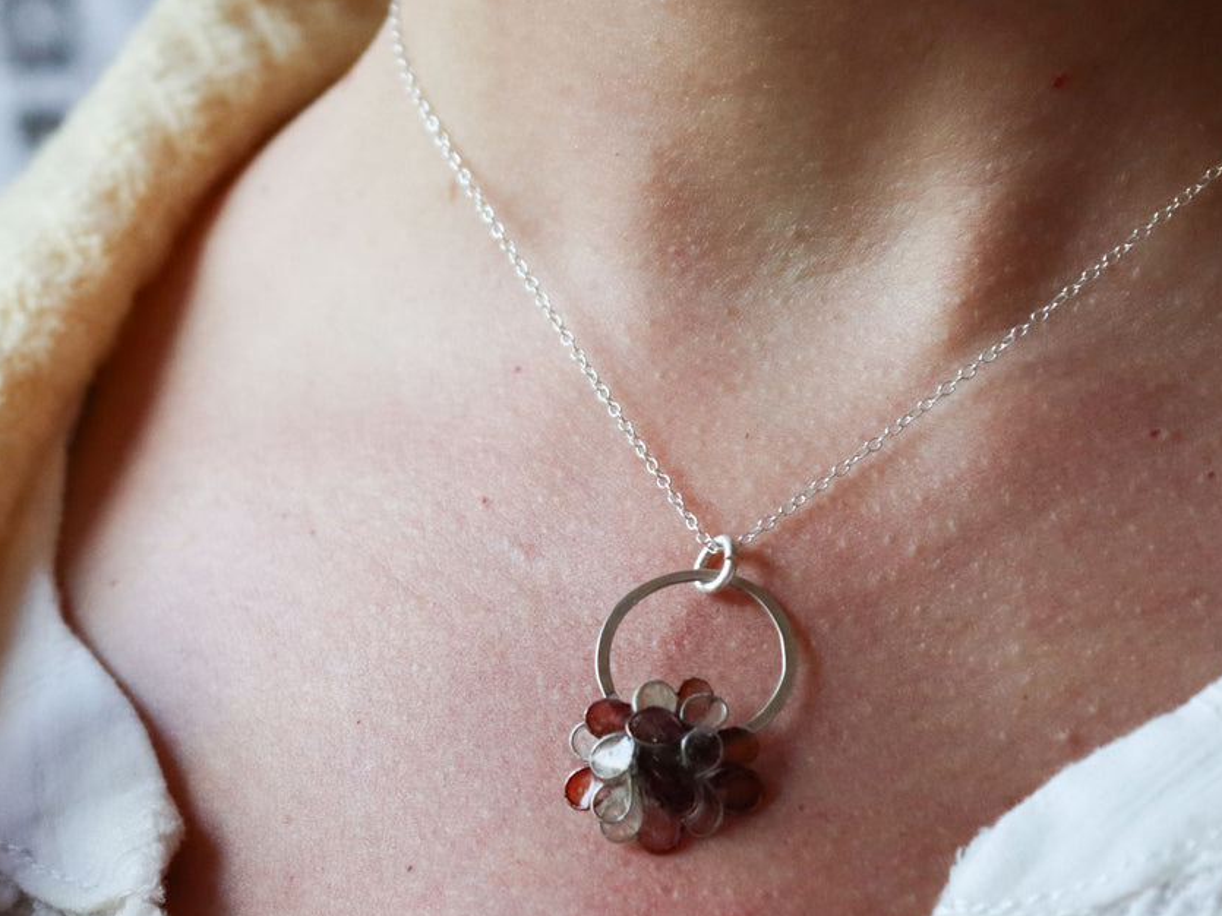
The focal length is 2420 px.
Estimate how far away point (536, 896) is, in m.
0.29
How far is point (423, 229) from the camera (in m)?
0.35
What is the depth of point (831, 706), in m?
0.29
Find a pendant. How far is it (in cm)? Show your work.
Position in the image: (675, 730)
Edge pixels: (627, 843), (732, 543)
Span in pixels = sqrt((732 - 627)^2 + (843 - 543)^2) = 318 px
Real span: about 3.8 cm
Distance = focal length * real span / span in pixels = 2420 * 3.8 / 318 = 28.9 cm
